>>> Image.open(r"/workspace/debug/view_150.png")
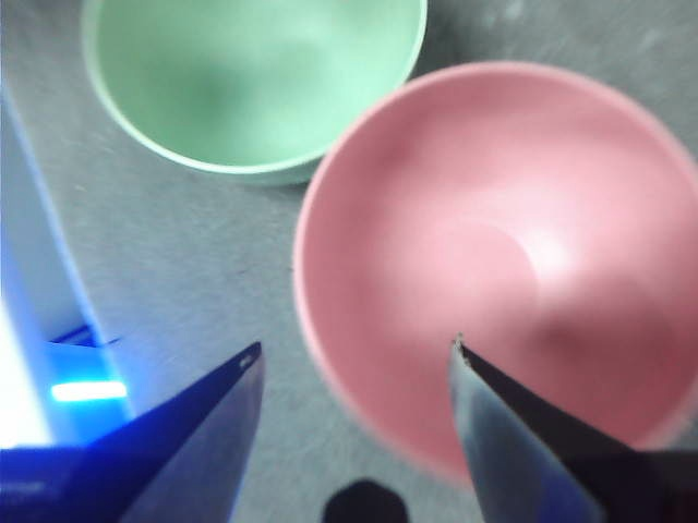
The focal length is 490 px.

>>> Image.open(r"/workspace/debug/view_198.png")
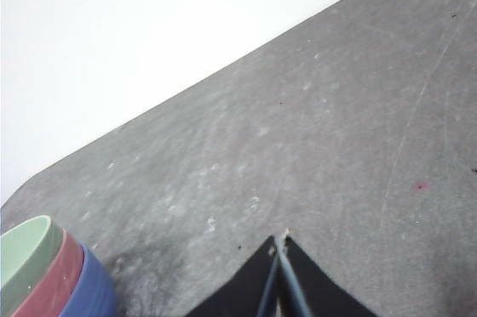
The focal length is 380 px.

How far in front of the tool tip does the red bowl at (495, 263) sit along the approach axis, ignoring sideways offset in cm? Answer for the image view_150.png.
I'd say 11 cm.
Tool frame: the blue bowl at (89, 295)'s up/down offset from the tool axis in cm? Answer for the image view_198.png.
Go 12 cm down.
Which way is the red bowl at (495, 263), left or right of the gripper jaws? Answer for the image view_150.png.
I'm going with right.
